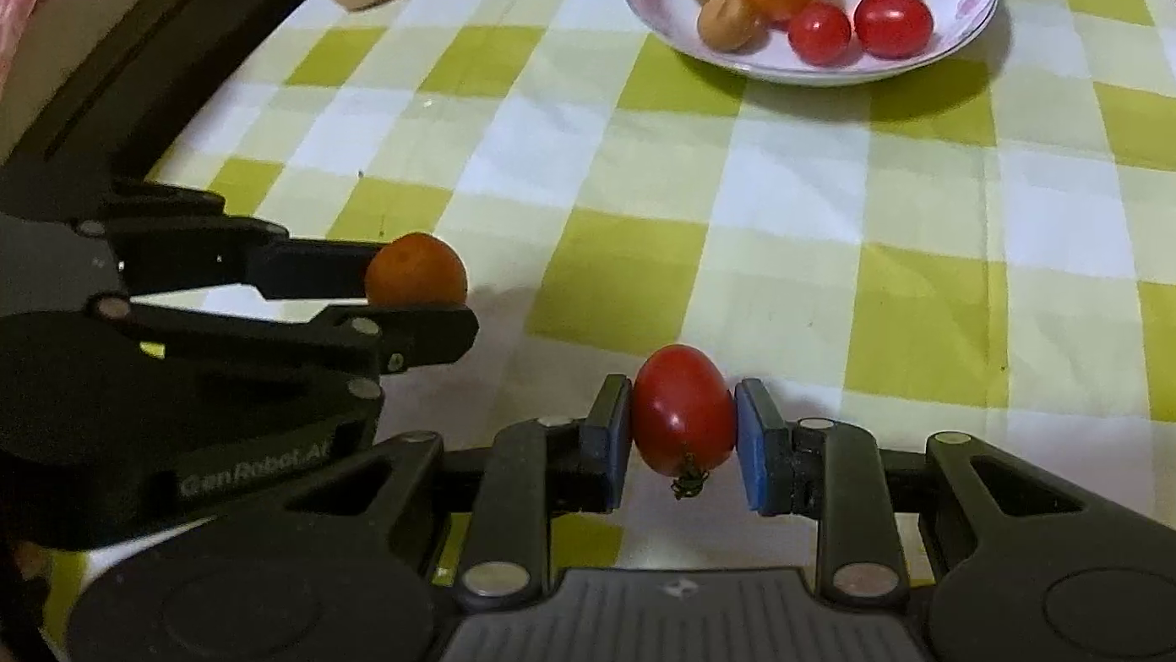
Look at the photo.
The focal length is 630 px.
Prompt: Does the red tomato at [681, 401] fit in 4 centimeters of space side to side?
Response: Yes.

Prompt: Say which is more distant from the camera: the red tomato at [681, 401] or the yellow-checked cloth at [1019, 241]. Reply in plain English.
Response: Out of the red tomato at [681, 401] and the yellow-checked cloth at [1019, 241], the one further from the camera is the yellow-checked cloth.

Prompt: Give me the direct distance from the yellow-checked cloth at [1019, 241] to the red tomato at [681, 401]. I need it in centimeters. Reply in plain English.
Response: The yellow-checked cloth at [1019, 241] and the red tomato at [681, 401] are 15.4 centimeters apart.

